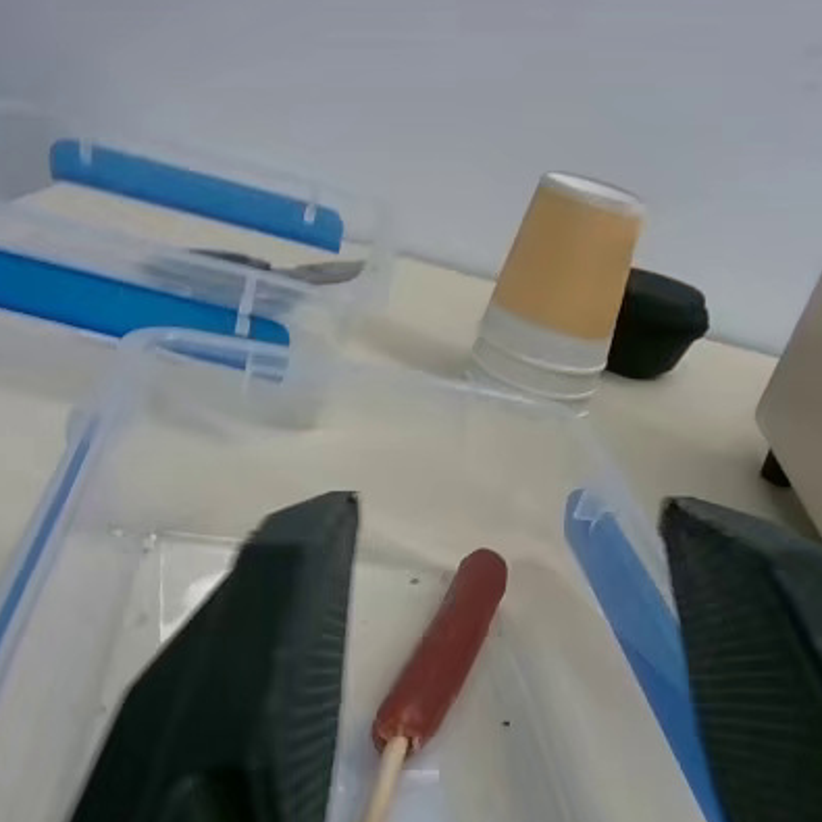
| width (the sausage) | 1.5 centimeters |
